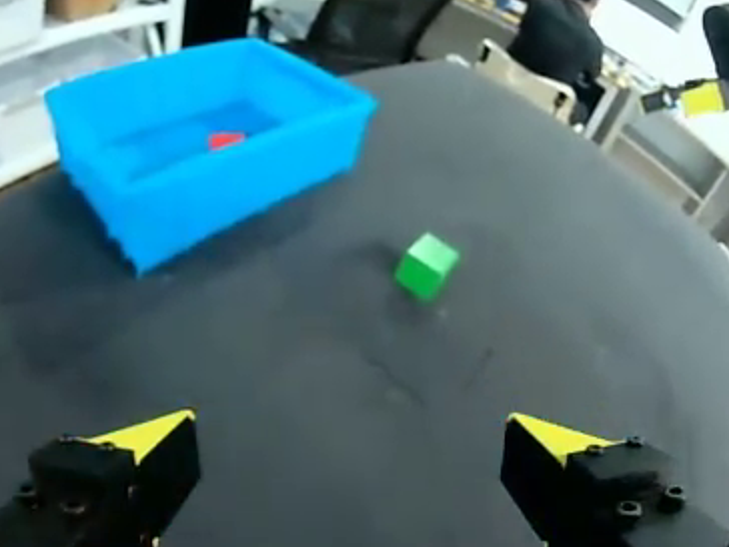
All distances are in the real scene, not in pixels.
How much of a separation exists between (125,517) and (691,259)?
708mm

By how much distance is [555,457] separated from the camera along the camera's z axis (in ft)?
0.227

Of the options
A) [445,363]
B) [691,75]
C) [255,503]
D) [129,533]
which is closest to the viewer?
[129,533]

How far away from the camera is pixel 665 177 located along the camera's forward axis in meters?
2.141

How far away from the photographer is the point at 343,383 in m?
0.237

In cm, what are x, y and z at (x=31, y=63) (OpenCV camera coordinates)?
(-115.0, -72.5, 98.5)

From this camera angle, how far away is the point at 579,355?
0.306 meters

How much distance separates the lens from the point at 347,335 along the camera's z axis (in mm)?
260

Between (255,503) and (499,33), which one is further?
(499,33)

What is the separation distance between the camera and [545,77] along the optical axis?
1.606 m

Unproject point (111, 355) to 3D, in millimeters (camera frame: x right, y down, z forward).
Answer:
(-141, 47, 203)

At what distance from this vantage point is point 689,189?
198.8 centimetres

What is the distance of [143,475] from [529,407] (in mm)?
248

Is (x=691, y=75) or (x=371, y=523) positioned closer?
(x=371, y=523)

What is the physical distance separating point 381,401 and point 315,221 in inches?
5.96

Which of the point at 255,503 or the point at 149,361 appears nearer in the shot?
the point at 255,503

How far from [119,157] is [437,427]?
32.1 centimetres

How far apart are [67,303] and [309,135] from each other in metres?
0.203

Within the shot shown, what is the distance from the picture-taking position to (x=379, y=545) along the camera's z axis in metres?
0.178

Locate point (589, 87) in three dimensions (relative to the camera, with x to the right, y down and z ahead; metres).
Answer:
(1.211, -0.982, 1.868)

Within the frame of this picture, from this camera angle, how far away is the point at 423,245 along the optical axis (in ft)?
0.964

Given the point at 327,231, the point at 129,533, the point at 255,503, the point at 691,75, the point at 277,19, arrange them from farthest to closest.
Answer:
the point at 691,75
the point at 277,19
the point at 327,231
the point at 255,503
the point at 129,533

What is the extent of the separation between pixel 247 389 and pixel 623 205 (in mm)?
572
